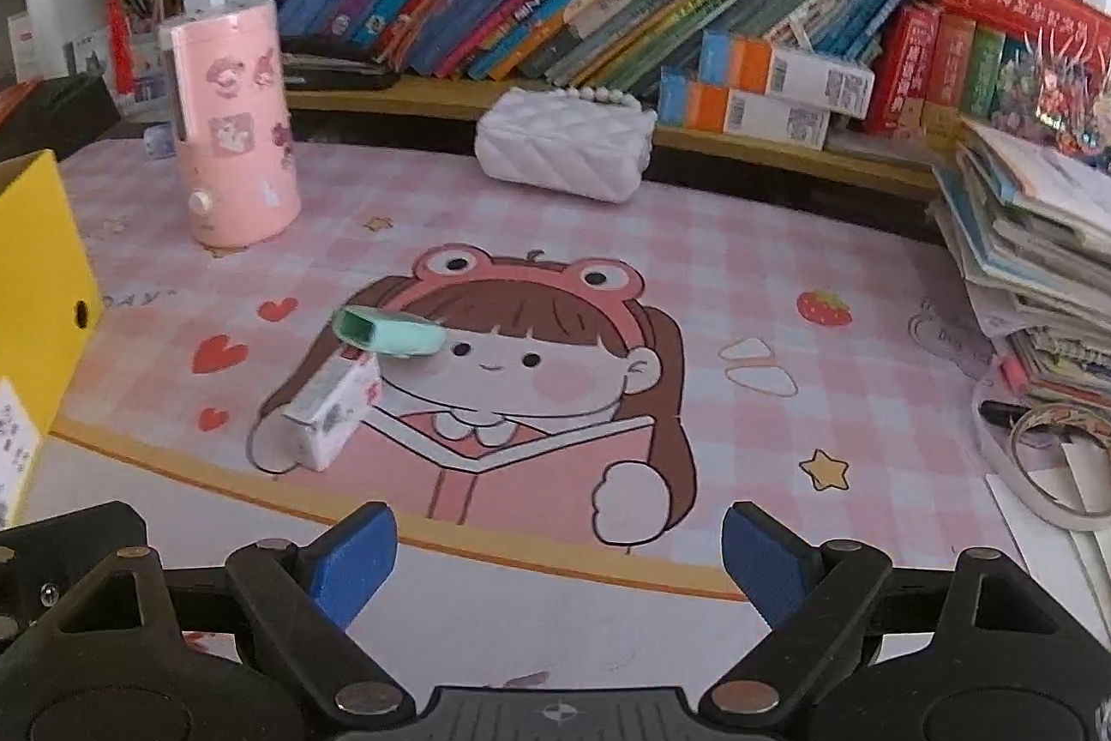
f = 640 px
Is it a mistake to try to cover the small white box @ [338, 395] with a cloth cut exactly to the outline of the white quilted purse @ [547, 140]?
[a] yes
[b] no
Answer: b
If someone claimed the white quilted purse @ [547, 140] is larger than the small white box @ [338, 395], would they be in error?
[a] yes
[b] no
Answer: b
